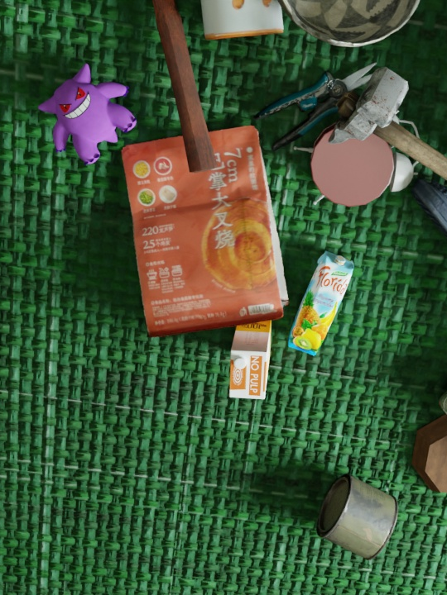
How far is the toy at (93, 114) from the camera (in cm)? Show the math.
Endpoints: (55, 149), (126, 86)
Real size ~ 10.4 cm
Apparent size = sqrt((126 - 55)**2 + (149 - 86)**2) = 95 px
Focal length ~ 760 px
Distance = focal length * real size / apparent size = 760 * 10.4 / 95 = 83.2 cm
